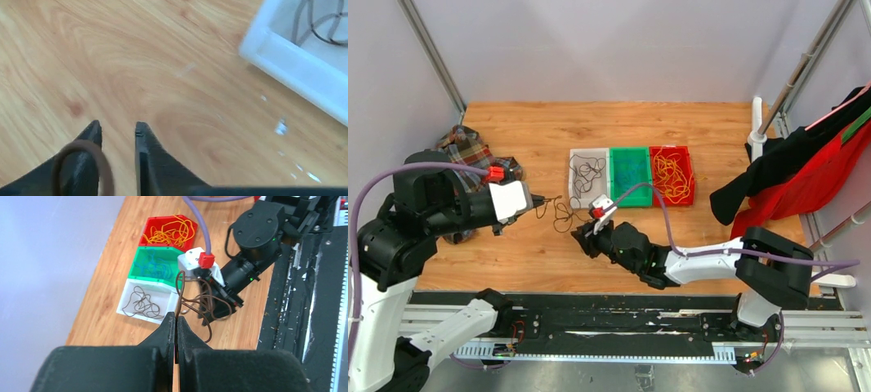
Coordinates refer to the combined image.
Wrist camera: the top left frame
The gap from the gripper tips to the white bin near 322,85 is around 16.3cm.
